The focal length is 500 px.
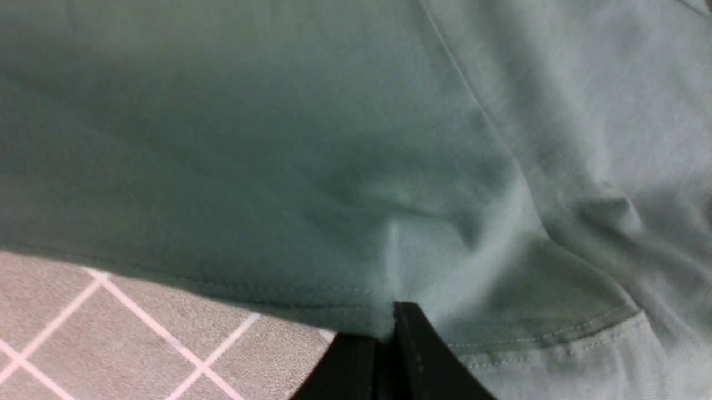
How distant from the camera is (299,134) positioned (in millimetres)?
189

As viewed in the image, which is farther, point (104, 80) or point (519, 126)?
point (519, 126)

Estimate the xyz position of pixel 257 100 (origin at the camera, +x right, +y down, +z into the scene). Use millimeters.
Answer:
(-40, -40, 185)

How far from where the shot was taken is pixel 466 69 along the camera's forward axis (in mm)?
199

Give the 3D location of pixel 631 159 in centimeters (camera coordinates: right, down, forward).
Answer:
(11.3, -2.1, 21.6)

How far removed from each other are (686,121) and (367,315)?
18.5 centimetres

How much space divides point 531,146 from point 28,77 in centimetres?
18.7

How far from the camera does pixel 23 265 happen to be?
176 mm

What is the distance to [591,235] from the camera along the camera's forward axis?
217 mm

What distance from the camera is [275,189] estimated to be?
186 millimetres

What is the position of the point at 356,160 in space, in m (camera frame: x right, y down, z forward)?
(-0.004, -0.019, 0.193)

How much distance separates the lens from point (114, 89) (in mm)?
176

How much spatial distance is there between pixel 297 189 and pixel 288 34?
0.057 meters

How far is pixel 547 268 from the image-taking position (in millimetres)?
215

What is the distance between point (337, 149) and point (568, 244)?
108 mm

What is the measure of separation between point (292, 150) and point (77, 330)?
10.2cm

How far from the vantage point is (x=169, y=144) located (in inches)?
7.07

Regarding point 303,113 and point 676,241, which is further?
point 676,241

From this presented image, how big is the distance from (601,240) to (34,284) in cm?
22.1

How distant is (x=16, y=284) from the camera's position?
17.7cm

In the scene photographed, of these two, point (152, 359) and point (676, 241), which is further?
point (676, 241)
